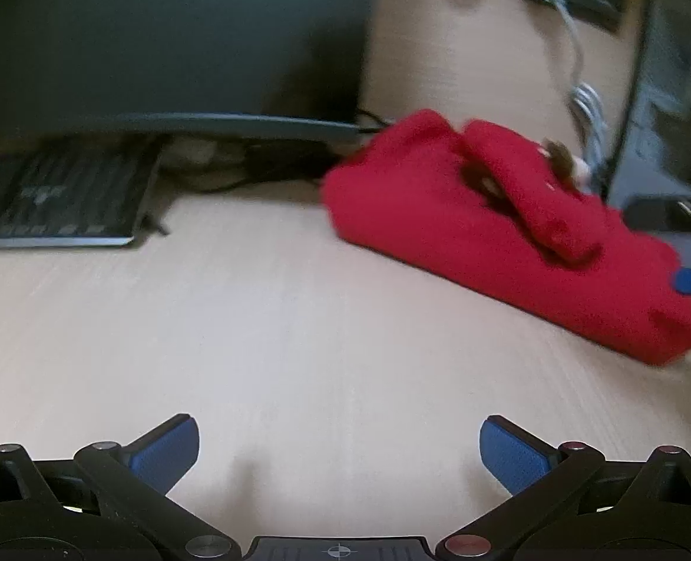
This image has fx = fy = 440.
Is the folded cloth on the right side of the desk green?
No, the folded cloth on the right is red.

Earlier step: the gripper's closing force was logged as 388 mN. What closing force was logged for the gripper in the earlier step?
The logged closing force was 388 mN.

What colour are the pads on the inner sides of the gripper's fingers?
Blue

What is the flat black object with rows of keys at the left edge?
A keyboard

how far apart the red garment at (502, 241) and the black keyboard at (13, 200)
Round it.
~45 cm.

